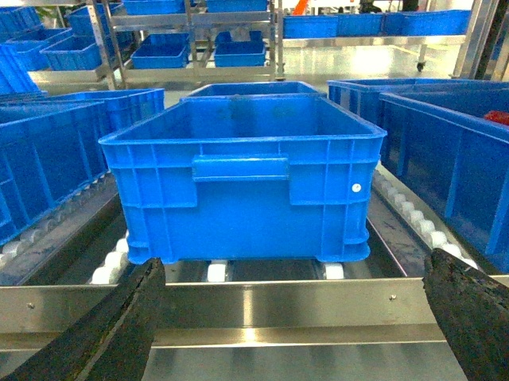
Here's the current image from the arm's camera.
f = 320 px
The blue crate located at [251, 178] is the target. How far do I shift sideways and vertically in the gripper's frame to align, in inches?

left: 1 in, then down: 3 in

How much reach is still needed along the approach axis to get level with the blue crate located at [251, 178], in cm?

22 cm

